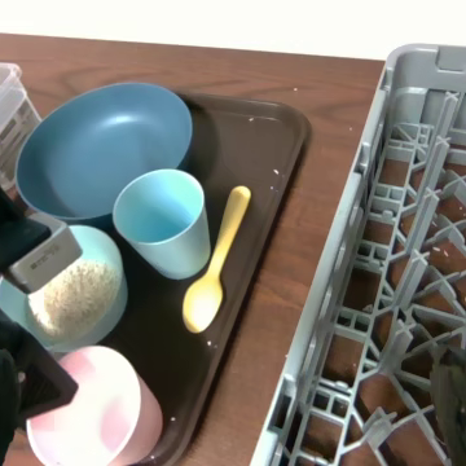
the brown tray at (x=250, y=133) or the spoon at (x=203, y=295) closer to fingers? The spoon.
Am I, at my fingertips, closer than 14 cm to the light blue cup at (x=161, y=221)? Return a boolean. False
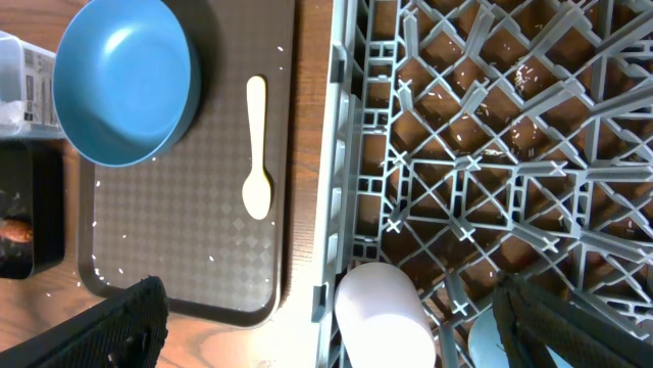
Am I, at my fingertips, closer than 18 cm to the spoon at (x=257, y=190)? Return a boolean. False
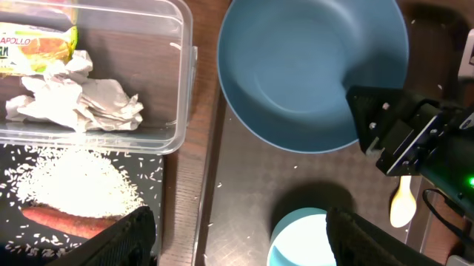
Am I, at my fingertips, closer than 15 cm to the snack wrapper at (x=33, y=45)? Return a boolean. False
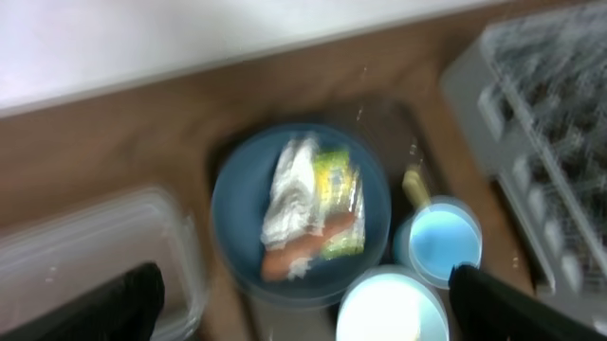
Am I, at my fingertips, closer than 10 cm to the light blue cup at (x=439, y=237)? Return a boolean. False
